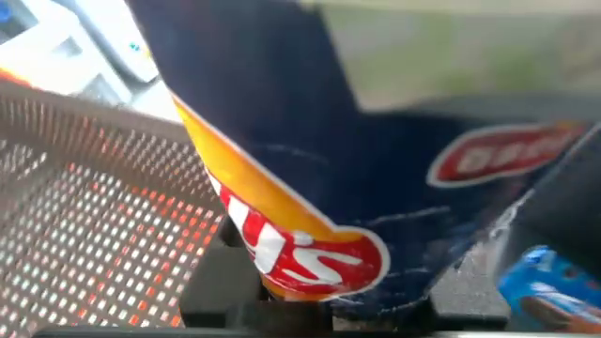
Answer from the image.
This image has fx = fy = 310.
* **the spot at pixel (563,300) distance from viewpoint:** 0.413 meters
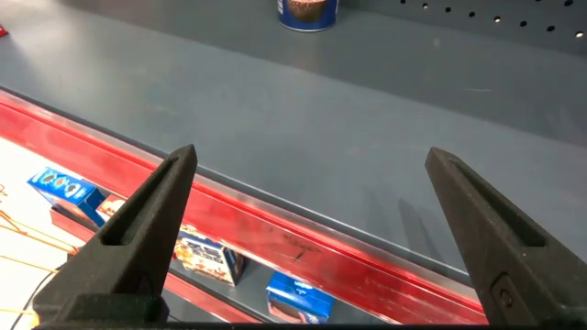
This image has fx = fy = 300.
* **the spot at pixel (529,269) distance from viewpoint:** 0.069 meters
